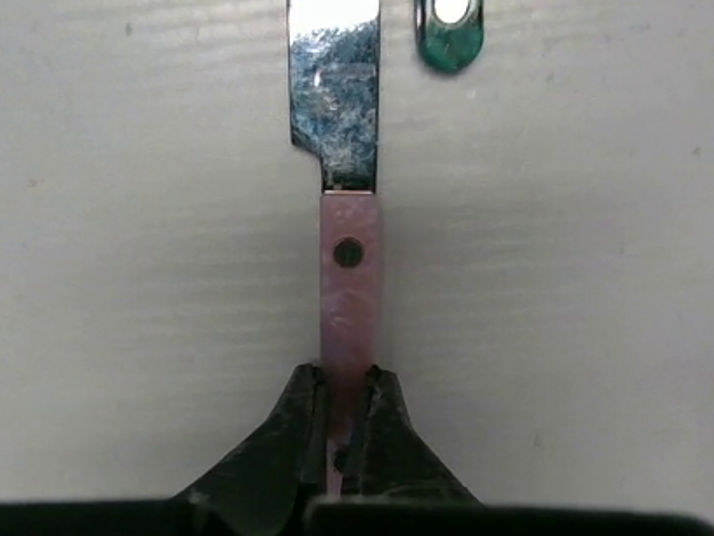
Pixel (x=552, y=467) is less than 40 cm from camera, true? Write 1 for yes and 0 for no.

1

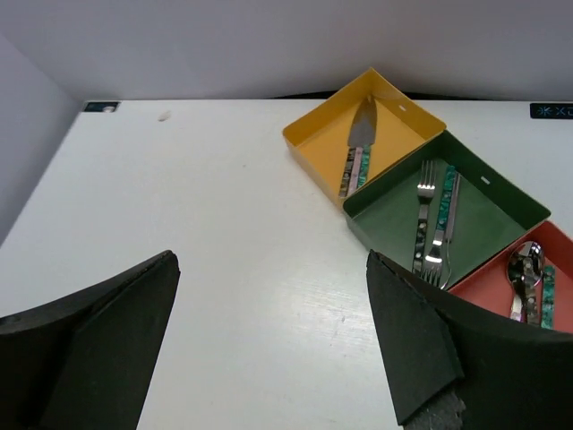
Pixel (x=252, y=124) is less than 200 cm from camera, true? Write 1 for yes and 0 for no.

1

